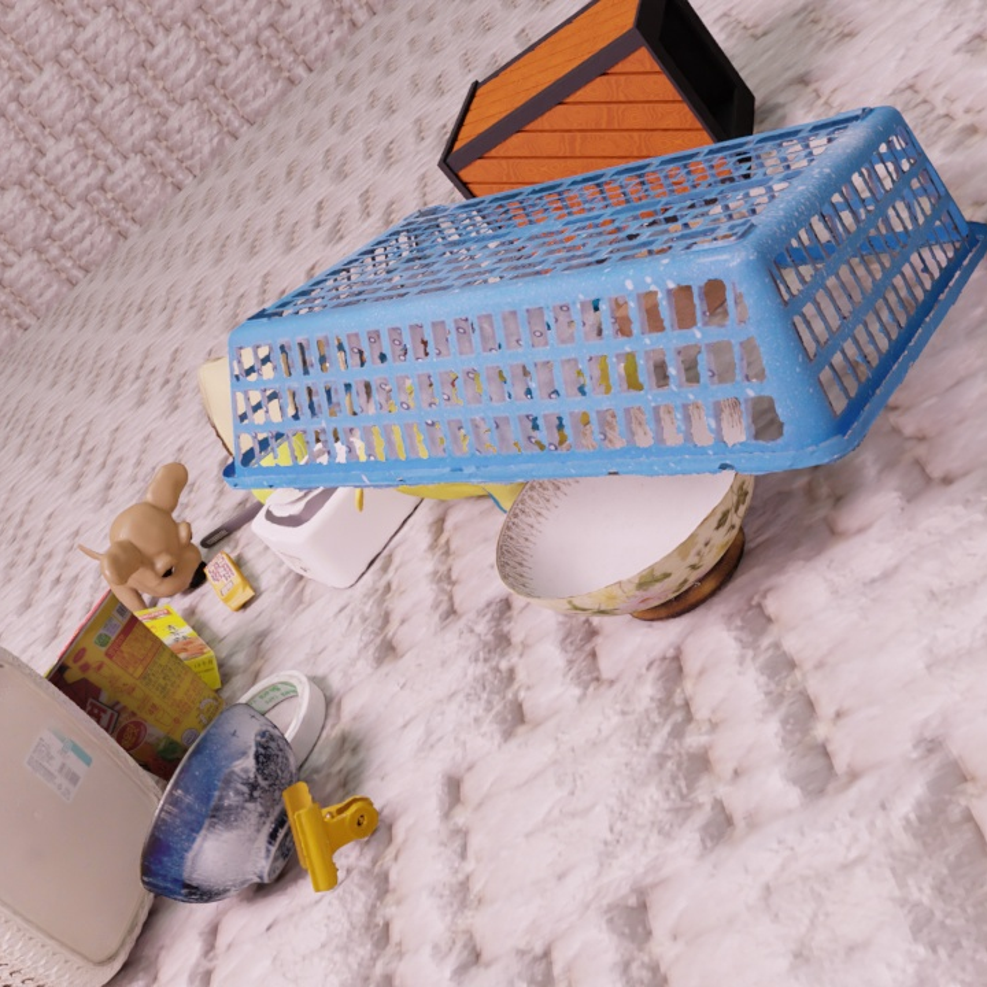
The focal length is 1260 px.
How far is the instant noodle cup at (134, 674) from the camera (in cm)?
84.7
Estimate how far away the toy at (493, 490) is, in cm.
79.0
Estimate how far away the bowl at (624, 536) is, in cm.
62.3
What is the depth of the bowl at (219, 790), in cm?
68.9
